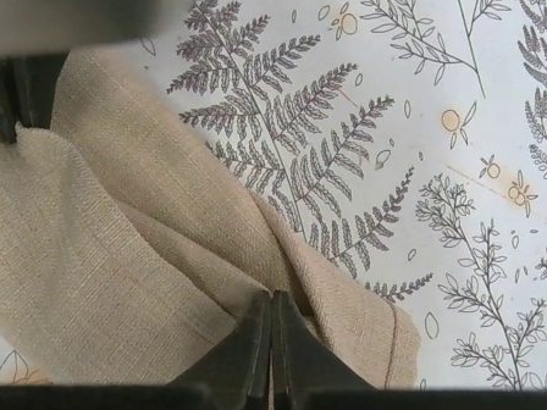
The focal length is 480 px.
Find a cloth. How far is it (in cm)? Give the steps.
Pixel: (100, 237)
Edges: (31, 358), (212, 155)
Span in the image = √((212 - 31)² + (358 - 155)²) = 272 px
Physical span ≈ 9.3 cm
Distance from the camera = focal length × physical span / span in the image = 480 × 9.3 / 272 = 16.4 cm
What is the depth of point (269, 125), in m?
0.181
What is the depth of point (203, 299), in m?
0.159
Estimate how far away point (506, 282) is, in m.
0.196
